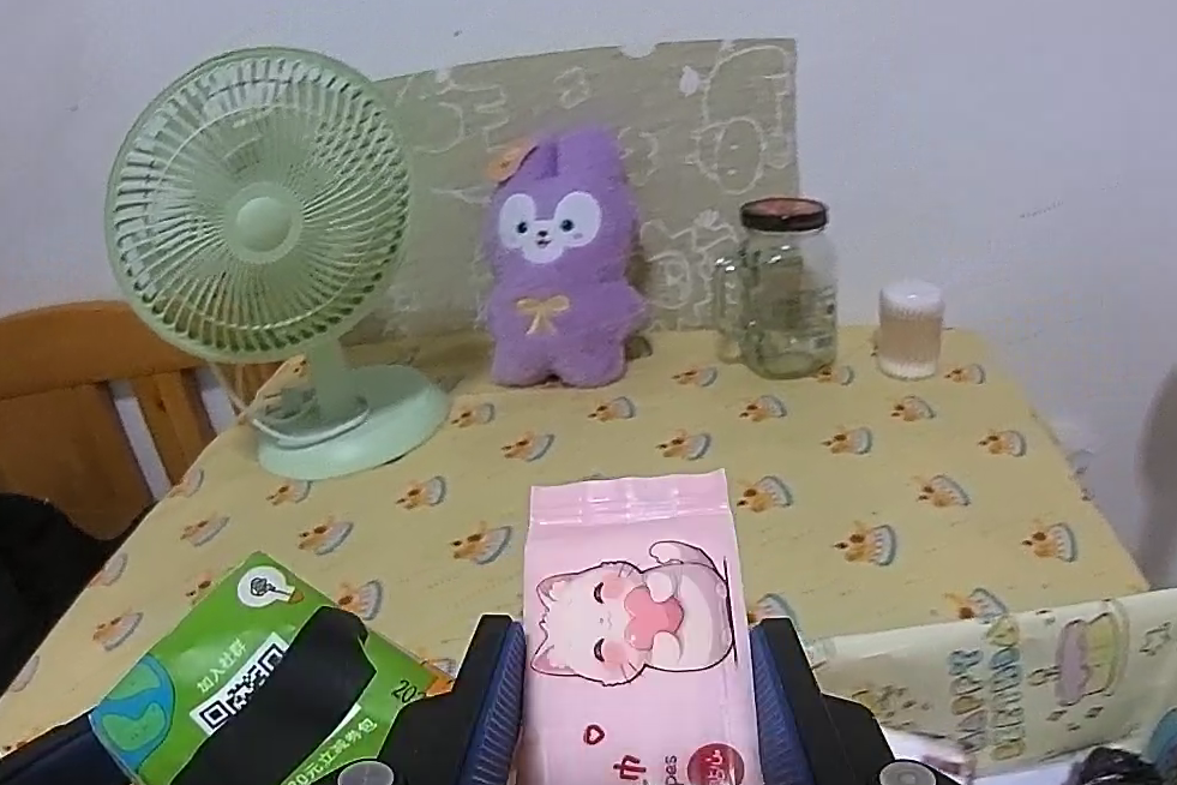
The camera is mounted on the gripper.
For the quickest grab of the mint-green plastic desk fan, should the gripper parked at the left or right edge of the picture be used?
Answer: left
Measuring how far the purple plush toy is from the mint-green plastic desk fan, with the tape's end hooked on the purple plush toy, which way does the tape run across the photo: left or right?
Answer: left
